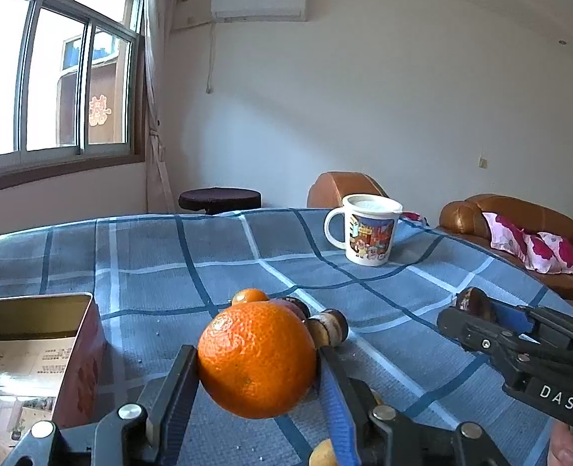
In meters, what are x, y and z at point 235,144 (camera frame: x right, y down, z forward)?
(-0.424, -0.773, 2.551)

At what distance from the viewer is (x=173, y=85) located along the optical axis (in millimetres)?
2407

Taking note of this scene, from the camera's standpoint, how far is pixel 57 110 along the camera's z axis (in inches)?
51.28

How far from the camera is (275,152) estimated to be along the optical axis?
2561 mm

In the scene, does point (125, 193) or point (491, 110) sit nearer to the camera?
point (125, 193)

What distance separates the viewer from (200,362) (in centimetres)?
10.1

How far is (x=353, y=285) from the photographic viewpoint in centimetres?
40.1

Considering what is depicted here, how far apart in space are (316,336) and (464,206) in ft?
8.340

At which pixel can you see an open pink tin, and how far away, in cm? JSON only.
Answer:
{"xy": [72, 301], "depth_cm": 21.6}

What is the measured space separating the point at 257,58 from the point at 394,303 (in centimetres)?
257.3

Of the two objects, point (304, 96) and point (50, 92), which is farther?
point (304, 96)

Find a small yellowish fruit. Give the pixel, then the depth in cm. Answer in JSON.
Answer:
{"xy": [325, 462], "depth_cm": 12.6}

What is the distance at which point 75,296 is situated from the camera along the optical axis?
216mm

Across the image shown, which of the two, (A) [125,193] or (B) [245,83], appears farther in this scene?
(B) [245,83]

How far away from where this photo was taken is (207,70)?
2373mm

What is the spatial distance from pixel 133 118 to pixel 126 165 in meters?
0.419

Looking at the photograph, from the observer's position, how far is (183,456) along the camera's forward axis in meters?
0.134

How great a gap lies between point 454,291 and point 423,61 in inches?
106.14

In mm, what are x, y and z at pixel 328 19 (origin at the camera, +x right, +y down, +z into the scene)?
(415, -1892, 2216)
